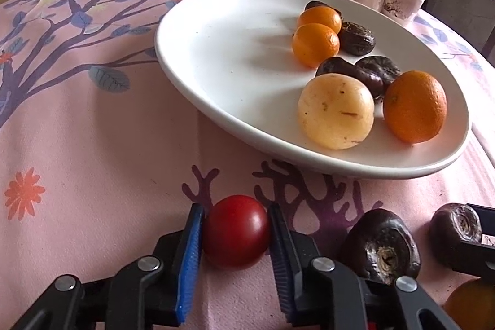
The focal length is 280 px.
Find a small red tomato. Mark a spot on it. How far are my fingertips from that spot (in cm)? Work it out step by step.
Where the fingertips would meet: pixel (234, 217), depth ≈ 13.1 cm
Small red tomato: pixel (236, 235), depth ≈ 10.3 cm
Ahead = object depth - fingertip depth = 10.3 - 13.1 = -2.8 cm
Right of the fingertips ≈ 0.1 cm
Down from the fingertips ≈ 0.0 cm
Straight-line distance = √(ahead² + right² + down²) = √((-2.8)² + 0.1² + 0.0²) = 2.8 cm
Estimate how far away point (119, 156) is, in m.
0.150
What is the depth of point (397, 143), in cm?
16.2
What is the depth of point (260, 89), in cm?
18.9
